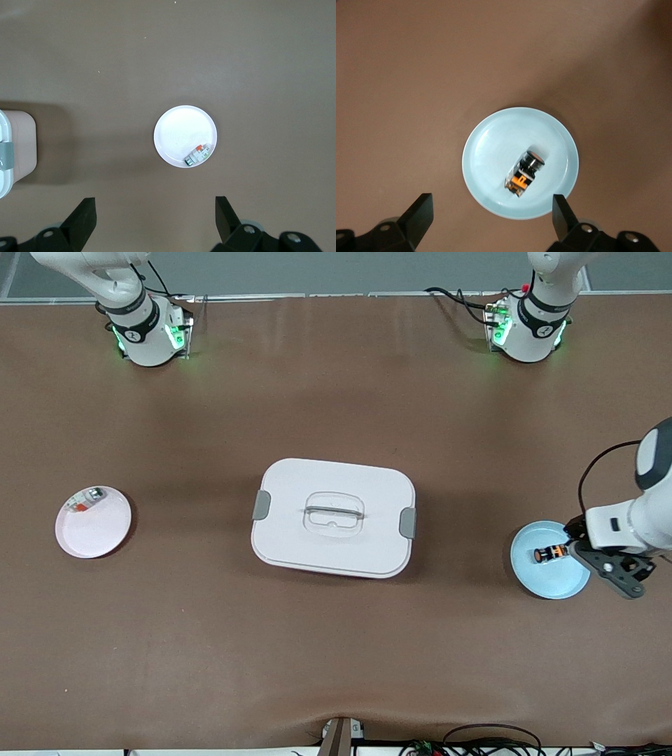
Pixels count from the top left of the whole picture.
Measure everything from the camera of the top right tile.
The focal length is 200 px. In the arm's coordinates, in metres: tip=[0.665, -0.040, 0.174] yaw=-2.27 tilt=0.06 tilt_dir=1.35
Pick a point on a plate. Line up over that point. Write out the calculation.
Plate: pixel (494, 157)
Spot straight below the gripper: (504, 154)
Gap right in the picture ≈ -0.018 m
Gap up in the picture ≈ -0.006 m
Picture right, in the arm's axes = (cos(yaw), sin(yaw)) = (cos(-2.27), sin(-2.27)) = (-0.644, -0.765)
Picture up, in the arm's axes = (-sin(yaw), cos(yaw)) = (0.765, -0.644)
Move = gap right * picture right + gap up * picture up = -0.018 * (-0.644, -0.765) + (-0.006) * (0.765, -0.644) = (0.007, 0.018) m
Goal = tip + move = (0.665, -0.040) + (0.007, 0.018) = (0.672, -0.022) m
Length of the move = sqrt(0.007^2 + 0.018^2) = 0.019 m
Already lined up (within 0.02 m)? 0.019 < 0.02, so yes
